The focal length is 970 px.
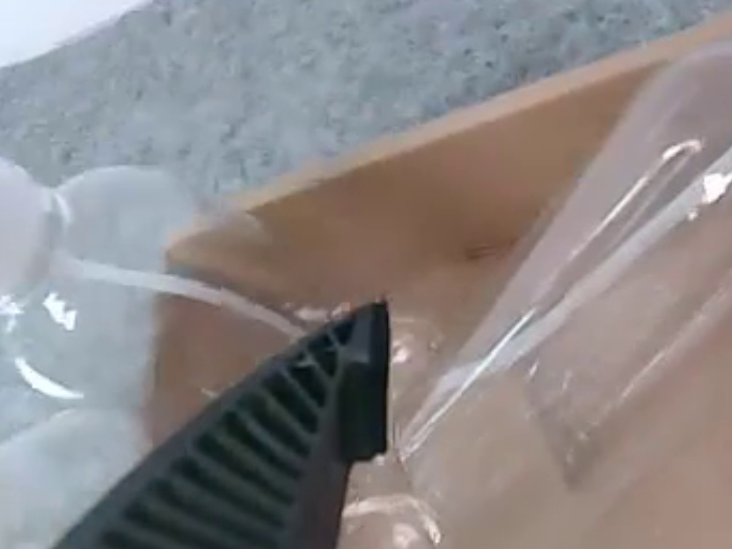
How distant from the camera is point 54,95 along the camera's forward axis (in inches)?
17.16

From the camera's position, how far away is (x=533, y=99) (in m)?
0.203

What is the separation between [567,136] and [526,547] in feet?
0.316

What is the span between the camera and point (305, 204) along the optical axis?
0.780ft

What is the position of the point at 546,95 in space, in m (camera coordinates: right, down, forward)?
(0.038, -0.038, 0.202)

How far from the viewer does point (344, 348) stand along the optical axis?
0.125 metres

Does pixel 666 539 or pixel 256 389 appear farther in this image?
pixel 666 539

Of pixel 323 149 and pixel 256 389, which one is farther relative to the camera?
pixel 323 149

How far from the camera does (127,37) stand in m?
0.417

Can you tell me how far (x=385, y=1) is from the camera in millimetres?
335

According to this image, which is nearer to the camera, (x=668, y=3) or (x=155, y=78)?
(x=668, y=3)

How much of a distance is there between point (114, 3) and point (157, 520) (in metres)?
0.330

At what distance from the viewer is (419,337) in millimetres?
264

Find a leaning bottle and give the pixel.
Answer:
[677,204]

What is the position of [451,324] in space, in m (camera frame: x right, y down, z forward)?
(0.023, 0.014, 0.260)

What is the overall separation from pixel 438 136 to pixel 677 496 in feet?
0.313

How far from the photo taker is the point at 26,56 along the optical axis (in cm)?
42.0

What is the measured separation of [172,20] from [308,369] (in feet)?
1.022
